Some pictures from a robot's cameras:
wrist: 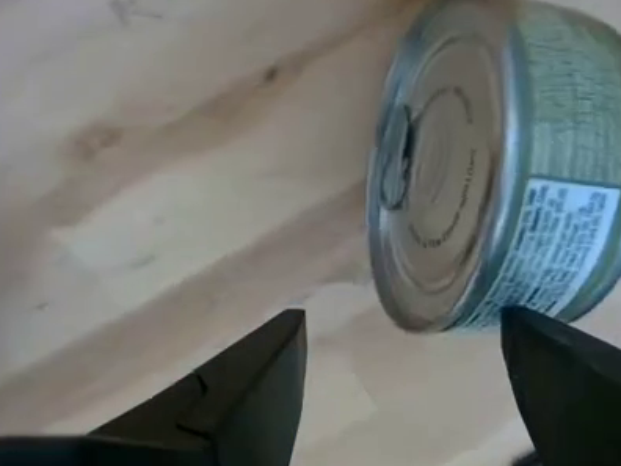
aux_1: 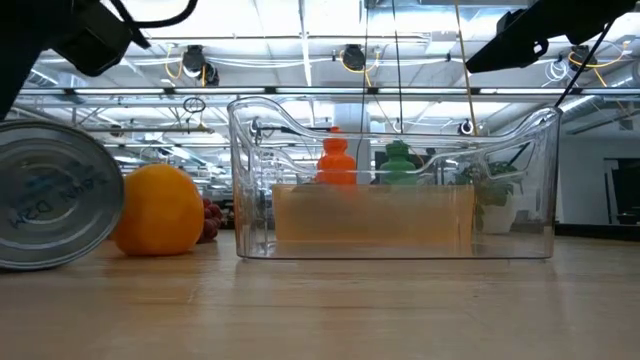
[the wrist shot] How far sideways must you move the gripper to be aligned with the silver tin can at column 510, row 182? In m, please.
right 0.020 m

